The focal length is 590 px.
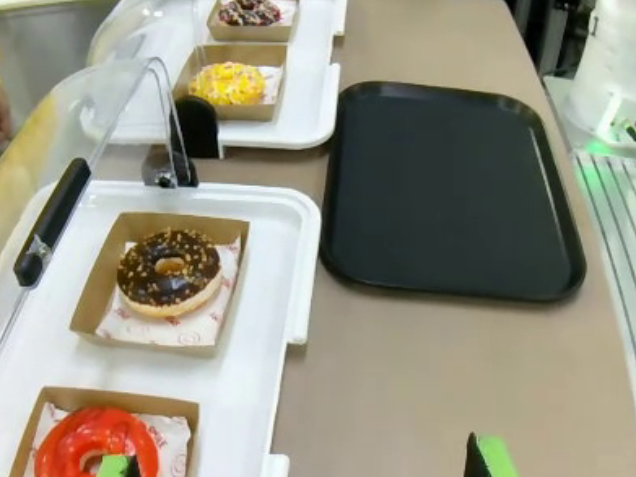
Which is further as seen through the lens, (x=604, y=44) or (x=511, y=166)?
(x=604, y=44)

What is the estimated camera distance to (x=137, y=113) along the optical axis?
1.677 ft

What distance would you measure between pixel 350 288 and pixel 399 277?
0.048 m

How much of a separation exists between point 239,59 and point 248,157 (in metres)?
0.206

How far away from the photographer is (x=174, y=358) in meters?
0.472

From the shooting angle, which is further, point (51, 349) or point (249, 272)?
point (249, 272)

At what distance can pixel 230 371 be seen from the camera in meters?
0.466

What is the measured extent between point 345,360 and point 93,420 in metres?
0.208

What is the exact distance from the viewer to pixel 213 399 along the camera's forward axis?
44.8 centimetres

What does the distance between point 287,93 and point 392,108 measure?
0.137m

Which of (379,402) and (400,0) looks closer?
(379,402)

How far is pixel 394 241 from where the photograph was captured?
576 millimetres

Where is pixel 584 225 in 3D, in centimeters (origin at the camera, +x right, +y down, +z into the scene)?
(29.2, -1.8, 60.1)

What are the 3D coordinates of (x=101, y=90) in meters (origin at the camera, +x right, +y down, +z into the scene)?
(-0.165, -0.118, 0.428)

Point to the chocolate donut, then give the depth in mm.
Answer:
(169,269), 510 mm

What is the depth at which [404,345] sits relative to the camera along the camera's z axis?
494 mm

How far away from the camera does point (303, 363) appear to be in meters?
0.478

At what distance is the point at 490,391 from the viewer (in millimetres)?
463
